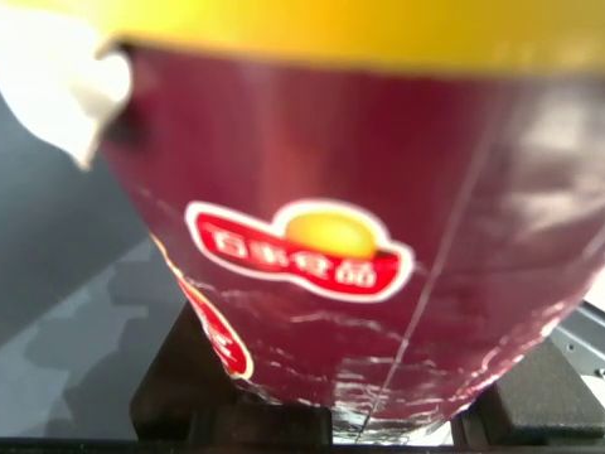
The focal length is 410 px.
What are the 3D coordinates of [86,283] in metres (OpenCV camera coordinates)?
(-0.117, 0.031, 0.224)

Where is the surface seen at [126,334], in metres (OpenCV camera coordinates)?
(-0.091, 0.056, 0.215)

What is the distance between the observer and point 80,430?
19.2cm

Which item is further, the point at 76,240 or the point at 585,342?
the point at 585,342

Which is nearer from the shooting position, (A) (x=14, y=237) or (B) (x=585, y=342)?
(A) (x=14, y=237)

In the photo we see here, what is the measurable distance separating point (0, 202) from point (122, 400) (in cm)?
13.7

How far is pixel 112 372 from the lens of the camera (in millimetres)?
206

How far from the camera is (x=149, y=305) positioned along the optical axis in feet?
0.732

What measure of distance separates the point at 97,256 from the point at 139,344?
0.057m

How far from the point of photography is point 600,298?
1.196ft

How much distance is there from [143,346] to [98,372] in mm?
23

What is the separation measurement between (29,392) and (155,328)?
0.206ft

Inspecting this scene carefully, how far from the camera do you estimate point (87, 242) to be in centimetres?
23.5

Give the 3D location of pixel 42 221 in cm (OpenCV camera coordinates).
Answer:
(-14.9, -0.3, 23.7)

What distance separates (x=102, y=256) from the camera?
0.233 m

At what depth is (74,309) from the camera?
0.713 ft

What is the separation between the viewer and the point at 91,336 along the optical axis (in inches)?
8.36

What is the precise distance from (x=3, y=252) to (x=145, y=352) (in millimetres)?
98

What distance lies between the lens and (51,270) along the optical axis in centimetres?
22.5

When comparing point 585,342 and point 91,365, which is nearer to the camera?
point 91,365
